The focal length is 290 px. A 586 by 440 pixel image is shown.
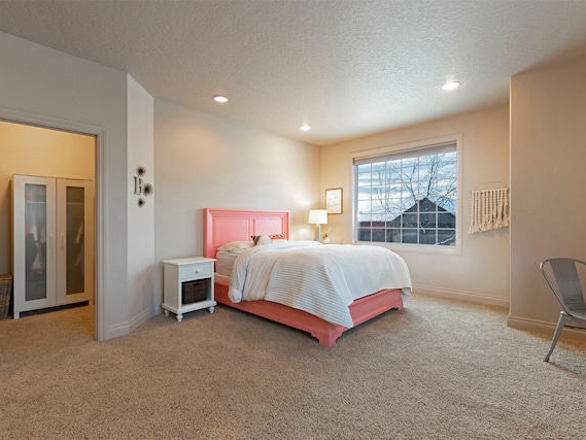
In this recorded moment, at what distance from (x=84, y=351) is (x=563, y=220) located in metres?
4.63

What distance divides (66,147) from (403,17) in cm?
449

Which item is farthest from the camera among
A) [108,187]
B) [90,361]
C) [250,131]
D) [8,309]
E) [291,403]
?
[250,131]

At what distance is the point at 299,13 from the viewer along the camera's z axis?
215cm

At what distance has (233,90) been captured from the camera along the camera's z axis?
3.43 meters

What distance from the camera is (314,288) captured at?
107 inches

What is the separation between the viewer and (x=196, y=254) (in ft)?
13.5

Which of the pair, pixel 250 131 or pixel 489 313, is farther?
pixel 250 131

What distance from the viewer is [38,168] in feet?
12.9

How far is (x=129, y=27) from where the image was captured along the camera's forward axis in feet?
7.57

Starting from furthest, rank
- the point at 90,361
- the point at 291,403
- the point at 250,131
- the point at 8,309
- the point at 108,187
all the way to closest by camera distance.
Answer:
the point at 250,131
the point at 8,309
the point at 108,187
the point at 90,361
the point at 291,403

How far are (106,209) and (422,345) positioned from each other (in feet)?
10.7

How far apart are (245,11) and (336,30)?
72cm

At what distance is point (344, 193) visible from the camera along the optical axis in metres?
5.64

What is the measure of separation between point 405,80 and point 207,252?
3283mm

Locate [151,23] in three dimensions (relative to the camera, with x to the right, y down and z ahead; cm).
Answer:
(-109, -152, 226)

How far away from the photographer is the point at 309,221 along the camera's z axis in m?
5.49

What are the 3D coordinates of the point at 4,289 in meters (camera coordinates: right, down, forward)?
(-3.36, 0.80, 3.43)

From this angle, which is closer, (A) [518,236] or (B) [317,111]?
(A) [518,236]

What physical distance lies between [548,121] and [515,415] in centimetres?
276

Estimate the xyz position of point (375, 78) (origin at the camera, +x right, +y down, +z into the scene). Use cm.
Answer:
(88, -151, 313)

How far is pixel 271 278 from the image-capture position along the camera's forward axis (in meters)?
3.11
